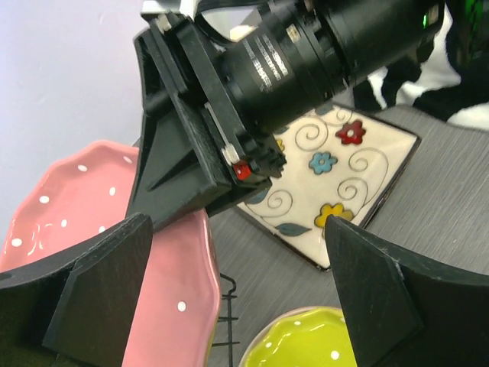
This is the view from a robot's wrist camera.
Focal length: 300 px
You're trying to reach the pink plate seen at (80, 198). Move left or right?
left
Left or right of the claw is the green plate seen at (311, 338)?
right
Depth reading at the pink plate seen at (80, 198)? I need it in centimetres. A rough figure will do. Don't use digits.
twenty-two centimetres
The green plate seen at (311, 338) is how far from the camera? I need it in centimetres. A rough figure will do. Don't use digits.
thirty-one centimetres
